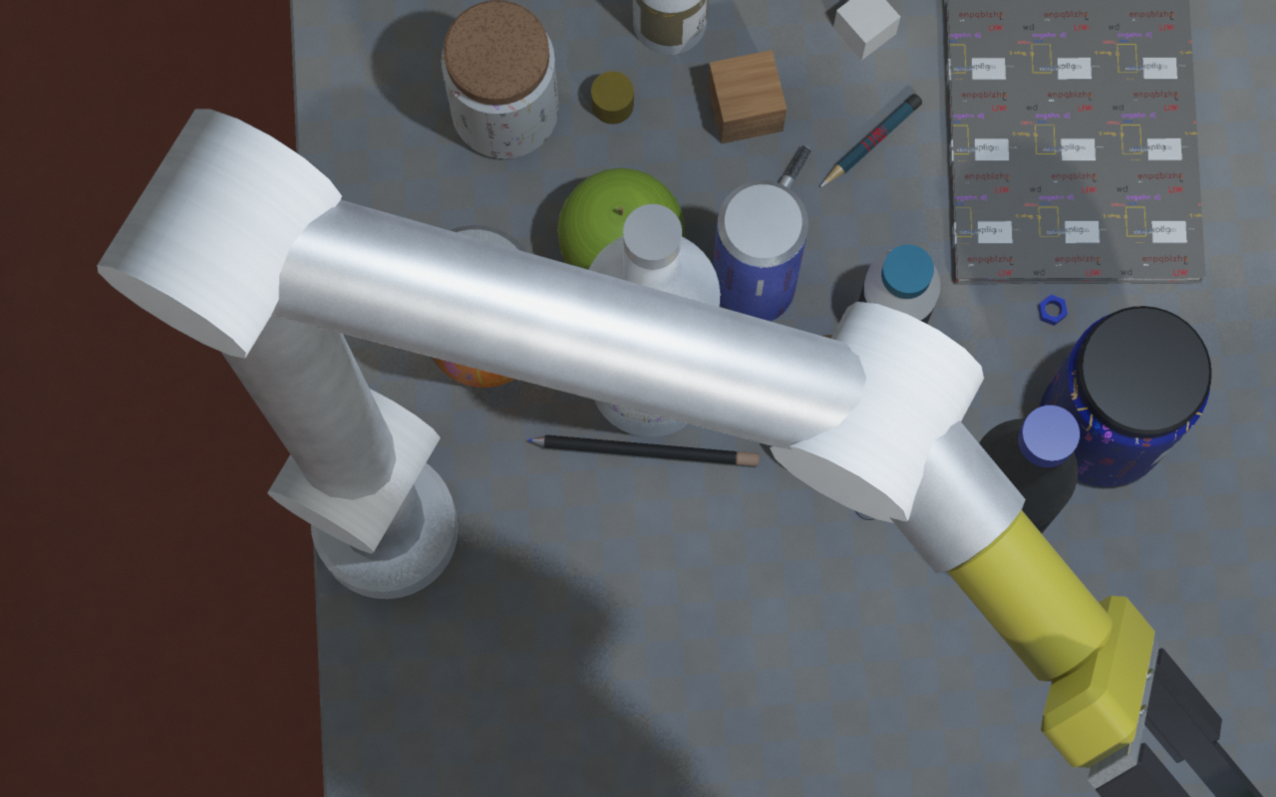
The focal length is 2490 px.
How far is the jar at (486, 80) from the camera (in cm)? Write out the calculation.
Physical span ≈ 6.7 cm
Edge pixels: (445, 84), (555, 74)
Span in the image = √((555 - 445)² + (84 - 74)²) = 110 px
Depth = focal length · physical span / span in the image = 2490 · 6.7 / 110 = 151.7 cm
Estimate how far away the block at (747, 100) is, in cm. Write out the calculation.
Physical span ≈ 5.2 cm
Edge pixels: (738, 57), (755, 136)
Span in the image = √((755 - 738)² + (136 - 57)²) = 81 px
Depth = focal length · physical span / span in the image = 2490 · 5.2 / 81 = 159.9 cm
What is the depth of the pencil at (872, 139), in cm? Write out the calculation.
Physical span ≈ 8.6 cm
Edge pixels: (822, 185), (919, 97)
Span in the image = √((919 - 822)² + (185 - 97)²) = 131 px
Depth = focal length · physical span / span in the image = 2490 · 8.6 / 131 = 163.5 cm
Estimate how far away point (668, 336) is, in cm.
101.5
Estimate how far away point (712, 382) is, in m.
1.02
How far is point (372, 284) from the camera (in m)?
0.97
